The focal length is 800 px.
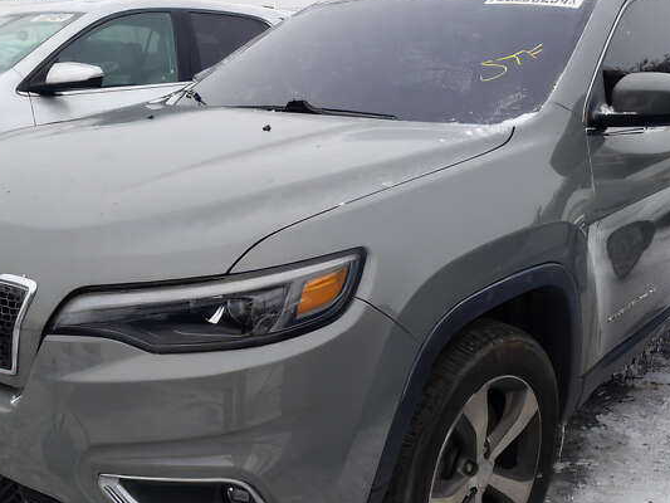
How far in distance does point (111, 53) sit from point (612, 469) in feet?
12.4

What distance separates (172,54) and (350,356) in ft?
13.8

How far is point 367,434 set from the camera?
1.62 meters

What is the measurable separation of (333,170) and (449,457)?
0.76 meters

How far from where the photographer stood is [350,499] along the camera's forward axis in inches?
64.9

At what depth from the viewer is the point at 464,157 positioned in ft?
6.62

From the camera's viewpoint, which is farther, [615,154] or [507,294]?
[615,154]

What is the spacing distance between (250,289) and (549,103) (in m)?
1.22

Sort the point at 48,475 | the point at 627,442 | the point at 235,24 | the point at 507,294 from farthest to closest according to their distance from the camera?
the point at 235,24 → the point at 627,442 → the point at 507,294 → the point at 48,475

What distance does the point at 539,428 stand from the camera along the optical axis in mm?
2217

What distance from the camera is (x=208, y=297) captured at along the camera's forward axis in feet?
5.06

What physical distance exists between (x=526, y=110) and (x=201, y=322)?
125 cm

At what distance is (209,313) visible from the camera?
1552 mm

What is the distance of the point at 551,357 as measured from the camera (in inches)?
91.2

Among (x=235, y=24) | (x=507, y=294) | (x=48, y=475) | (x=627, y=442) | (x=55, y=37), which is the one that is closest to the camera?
(x=48, y=475)

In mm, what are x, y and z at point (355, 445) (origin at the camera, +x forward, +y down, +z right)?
(1610, 393, 41)

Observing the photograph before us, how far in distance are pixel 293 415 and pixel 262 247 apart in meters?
0.34

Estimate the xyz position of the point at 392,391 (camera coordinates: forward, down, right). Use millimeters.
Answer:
(1649, 290, 119)

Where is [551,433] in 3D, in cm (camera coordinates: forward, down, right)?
(228, 52, 62)

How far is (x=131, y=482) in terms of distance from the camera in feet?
5.23

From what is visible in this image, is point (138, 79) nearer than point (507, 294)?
No

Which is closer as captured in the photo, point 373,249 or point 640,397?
point 373,249

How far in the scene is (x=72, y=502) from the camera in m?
1.61
